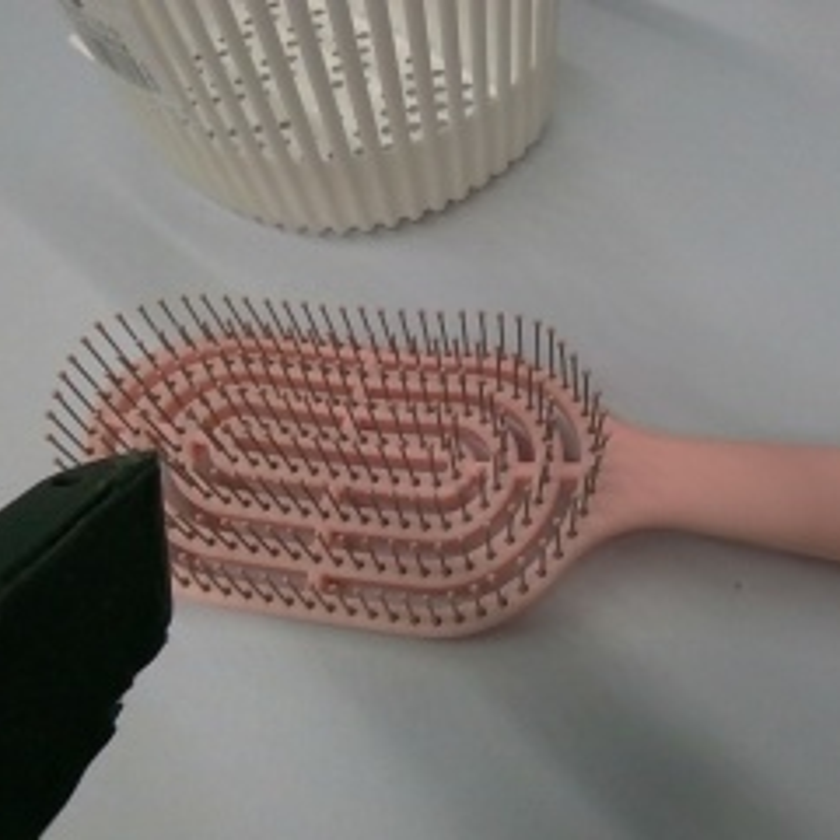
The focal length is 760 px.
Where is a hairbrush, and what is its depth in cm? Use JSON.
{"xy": [383, 481], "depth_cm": 17.0}
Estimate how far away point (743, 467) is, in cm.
15.2
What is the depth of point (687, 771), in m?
0.146
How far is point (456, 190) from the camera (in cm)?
21.5
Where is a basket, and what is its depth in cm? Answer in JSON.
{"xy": [330, 106], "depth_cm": 17.8}
